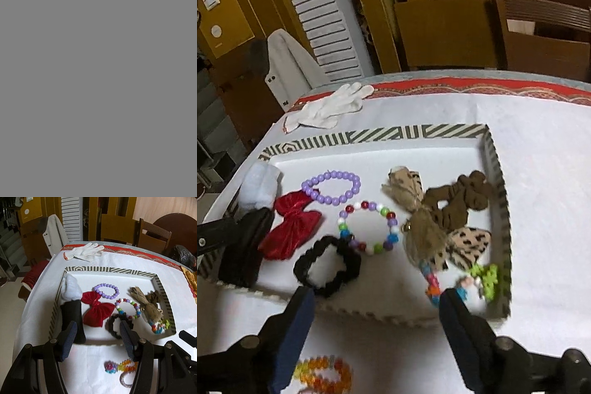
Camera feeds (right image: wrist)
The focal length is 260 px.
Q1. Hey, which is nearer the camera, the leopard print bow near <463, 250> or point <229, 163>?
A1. The leopard print bow near <463, 250>

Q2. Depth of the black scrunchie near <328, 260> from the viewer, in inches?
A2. 9.8 inches

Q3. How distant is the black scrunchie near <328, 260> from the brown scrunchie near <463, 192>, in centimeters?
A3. 15.2 centimeters

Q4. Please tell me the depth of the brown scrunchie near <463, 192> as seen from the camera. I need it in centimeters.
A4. 24.4 centimeters

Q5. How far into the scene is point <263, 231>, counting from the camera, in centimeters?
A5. 27.6 centimeters

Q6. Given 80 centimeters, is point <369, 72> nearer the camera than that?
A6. No

